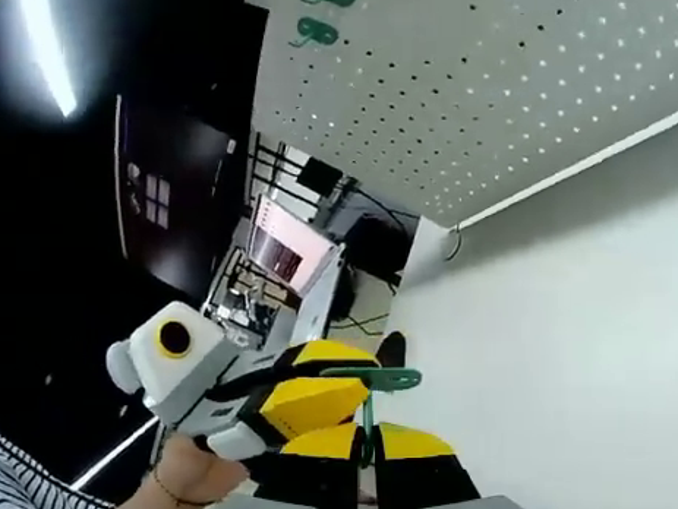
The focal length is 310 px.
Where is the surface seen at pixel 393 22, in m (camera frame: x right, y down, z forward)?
(0.043, -0.212, 0.219)

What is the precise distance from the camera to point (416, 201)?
18.24 inches

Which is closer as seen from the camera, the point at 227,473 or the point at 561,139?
the point at 227,473

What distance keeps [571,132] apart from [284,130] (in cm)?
37.1

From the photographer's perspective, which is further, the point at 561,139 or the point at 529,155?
the point at 529,155

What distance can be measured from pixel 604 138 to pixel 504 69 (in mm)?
126

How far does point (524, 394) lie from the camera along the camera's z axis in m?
0.219

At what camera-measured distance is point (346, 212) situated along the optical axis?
112.13 inches

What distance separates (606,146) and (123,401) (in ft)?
22.179

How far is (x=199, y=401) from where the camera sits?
0.176 meters

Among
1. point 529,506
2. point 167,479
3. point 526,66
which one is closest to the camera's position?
point 529,506

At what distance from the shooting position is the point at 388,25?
0.224 metres

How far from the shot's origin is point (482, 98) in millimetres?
255

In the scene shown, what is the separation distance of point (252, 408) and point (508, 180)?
0.366 m

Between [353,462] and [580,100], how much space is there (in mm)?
322

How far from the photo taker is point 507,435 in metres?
0.211

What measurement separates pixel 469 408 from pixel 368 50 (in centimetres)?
38.3

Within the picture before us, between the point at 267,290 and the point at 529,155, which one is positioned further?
the point at 267,290

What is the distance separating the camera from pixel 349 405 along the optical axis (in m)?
0.116

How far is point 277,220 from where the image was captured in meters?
0.765

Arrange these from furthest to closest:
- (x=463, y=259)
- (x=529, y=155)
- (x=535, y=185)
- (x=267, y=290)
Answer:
(x=267, y=290), (x=463, y=259), (x=535, y=185), (x=529, y=155)

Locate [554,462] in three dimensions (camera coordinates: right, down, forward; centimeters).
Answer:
(16.1, 15.6, 15.1)

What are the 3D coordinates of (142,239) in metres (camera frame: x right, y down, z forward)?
(-0.604, -0.058, 0.815)
